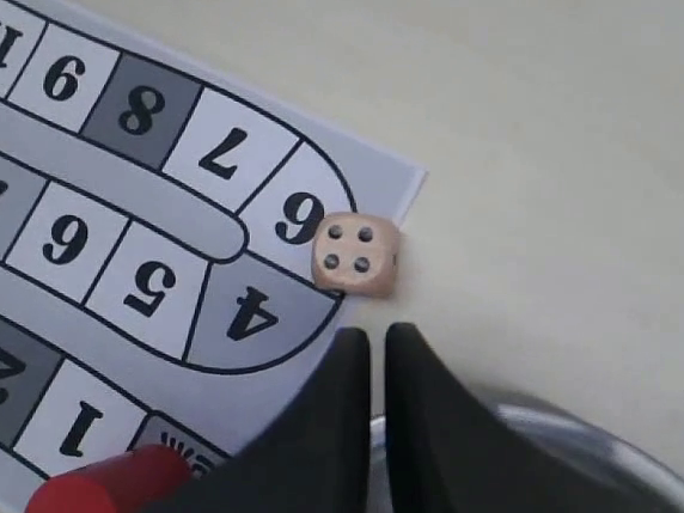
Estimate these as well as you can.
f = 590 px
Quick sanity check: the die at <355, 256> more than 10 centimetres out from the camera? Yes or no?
yes

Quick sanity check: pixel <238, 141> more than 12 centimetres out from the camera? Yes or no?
yes

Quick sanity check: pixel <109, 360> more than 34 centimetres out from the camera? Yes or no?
no

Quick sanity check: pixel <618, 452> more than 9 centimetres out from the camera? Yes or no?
yes

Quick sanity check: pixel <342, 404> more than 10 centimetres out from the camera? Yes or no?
no

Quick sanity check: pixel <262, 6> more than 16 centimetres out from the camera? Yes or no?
yes

